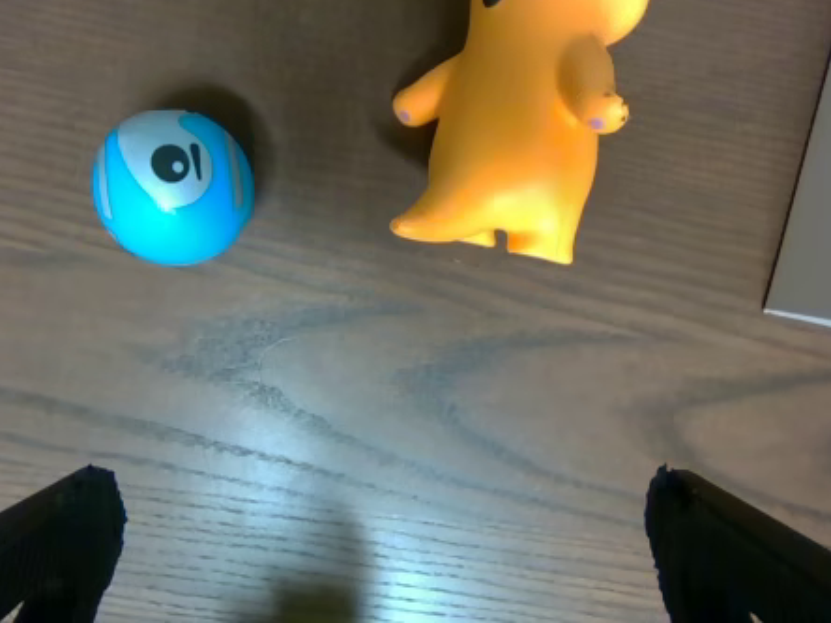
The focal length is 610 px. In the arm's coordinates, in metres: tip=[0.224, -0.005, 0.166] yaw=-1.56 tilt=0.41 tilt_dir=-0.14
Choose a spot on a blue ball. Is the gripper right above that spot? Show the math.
Blue ball: pixel (174, 186)
Where the gripper would land: (350, 341)
Gap right in the picture ≈ -0.062 m
Gap up in the picture ≈ 0.062 m
Picture right, in the arm's axes = (cos(yaw), sin(yaw)) = (cos(-1.56), sin(-1.56)) = (0.011, -1.000)
Picture up, in the arm's axes = (-sin(yaw), cos(yaw)) = (1.000, 0.011)
Move = gap right × picture right + gap up × picture up = -0.062 × (0.011, -1.000) + 0.062 × (1.000, 0.011) = (0.061, 0.063) m
New position = tip + move = (0.224, -0.005) + (0.061, 0.063) = (0.285, 0.058) m
Distance to move = √(0.061² + 0.063²) = 0.088 m
Lined up (within 0.02 m)? 0.088 ≥ 0.02, so no
